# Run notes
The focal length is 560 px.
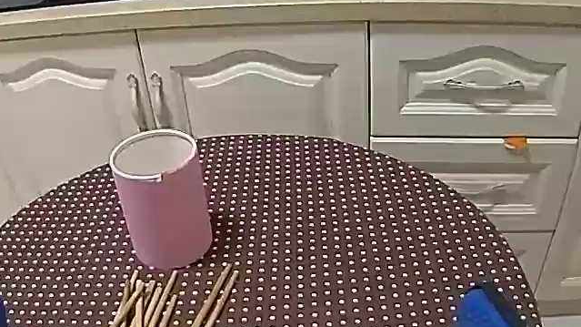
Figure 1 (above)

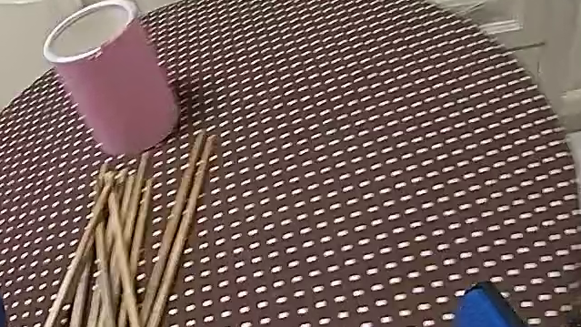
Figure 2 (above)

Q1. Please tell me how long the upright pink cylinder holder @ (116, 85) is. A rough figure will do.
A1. ~13 cm

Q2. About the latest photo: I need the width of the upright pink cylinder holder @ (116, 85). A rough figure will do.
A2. ~8 cm

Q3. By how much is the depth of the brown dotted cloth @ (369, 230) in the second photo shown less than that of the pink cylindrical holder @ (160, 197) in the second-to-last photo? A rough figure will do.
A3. 12 cm

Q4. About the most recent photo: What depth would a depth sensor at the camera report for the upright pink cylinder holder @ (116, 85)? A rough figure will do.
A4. ~42 cm

